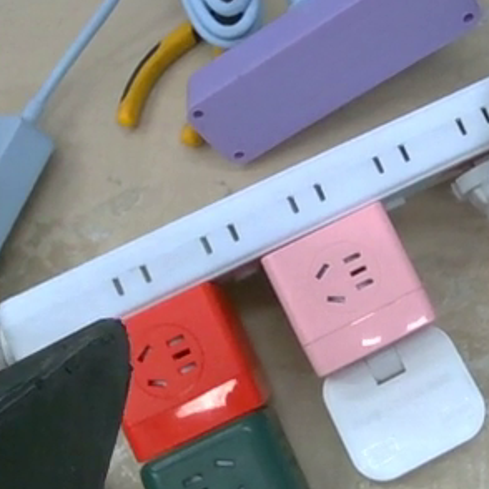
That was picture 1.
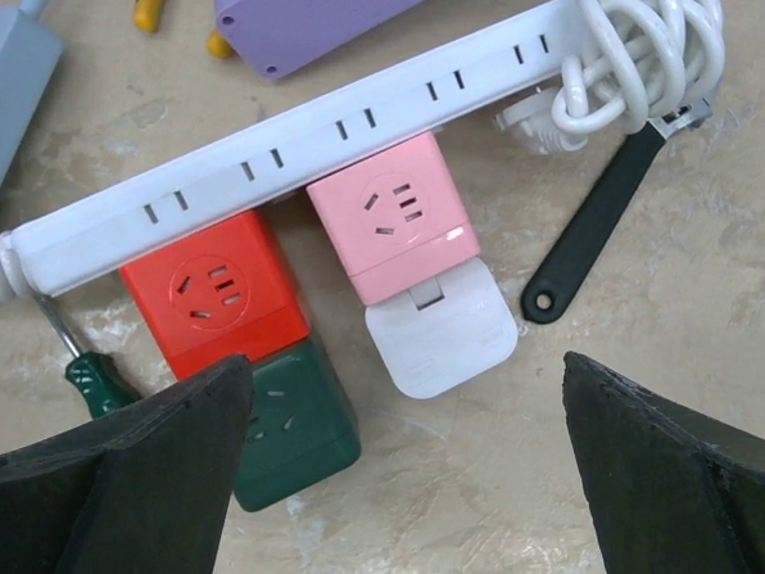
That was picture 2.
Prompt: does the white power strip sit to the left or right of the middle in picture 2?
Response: left

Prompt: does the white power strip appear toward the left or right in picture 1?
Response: right

